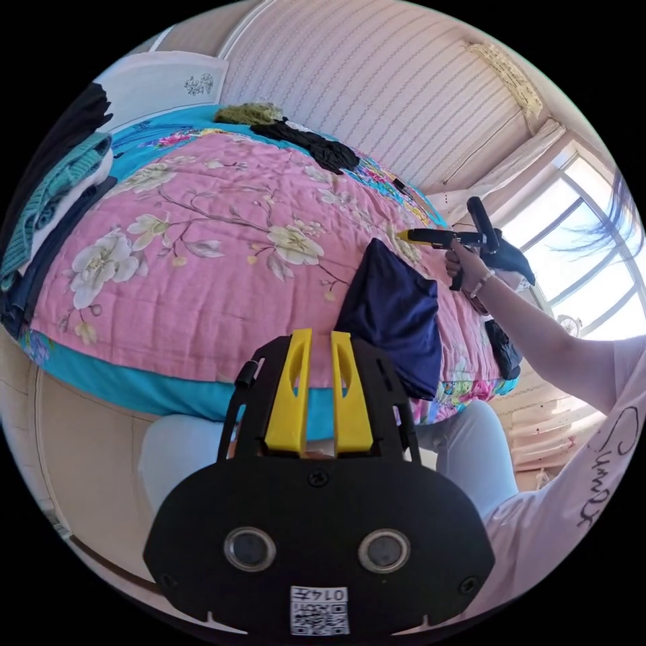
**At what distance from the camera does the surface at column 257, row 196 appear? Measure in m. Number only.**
0.327

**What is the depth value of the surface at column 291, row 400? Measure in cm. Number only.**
7.5

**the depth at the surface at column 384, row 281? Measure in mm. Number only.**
399

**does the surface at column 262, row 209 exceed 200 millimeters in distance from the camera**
Yes.

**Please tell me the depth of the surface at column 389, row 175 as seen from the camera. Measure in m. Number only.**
1.254

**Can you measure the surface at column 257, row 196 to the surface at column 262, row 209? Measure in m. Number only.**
0.055

